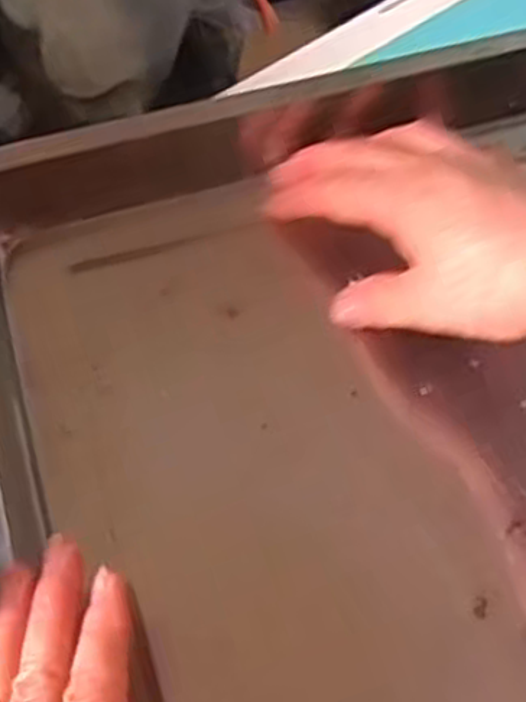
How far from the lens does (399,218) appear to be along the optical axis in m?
0.399

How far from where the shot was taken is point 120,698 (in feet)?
1.056

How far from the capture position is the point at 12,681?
1.093 ft

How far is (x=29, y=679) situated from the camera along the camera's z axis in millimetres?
329

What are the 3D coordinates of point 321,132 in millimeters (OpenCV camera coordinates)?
(28, -105, 474)

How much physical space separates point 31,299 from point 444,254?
7.43 inches

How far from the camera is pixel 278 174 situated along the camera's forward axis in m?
0.462

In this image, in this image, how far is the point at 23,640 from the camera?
0.338 meters

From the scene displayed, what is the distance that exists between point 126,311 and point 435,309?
5.55 inches

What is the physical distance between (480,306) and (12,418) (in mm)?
196

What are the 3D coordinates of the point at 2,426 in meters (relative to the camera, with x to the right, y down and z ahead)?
(-0.105, 0.030, 0.401)

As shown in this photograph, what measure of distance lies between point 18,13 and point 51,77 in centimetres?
6.2

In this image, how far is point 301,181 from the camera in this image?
44.8 centimetres

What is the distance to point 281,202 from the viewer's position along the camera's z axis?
1.481 feet

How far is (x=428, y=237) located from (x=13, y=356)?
0.186m

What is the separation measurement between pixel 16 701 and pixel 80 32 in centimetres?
65.4

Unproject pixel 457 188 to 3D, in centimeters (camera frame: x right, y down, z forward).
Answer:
(7.5, -6.3, 38.4)

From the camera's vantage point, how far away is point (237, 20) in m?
1.057
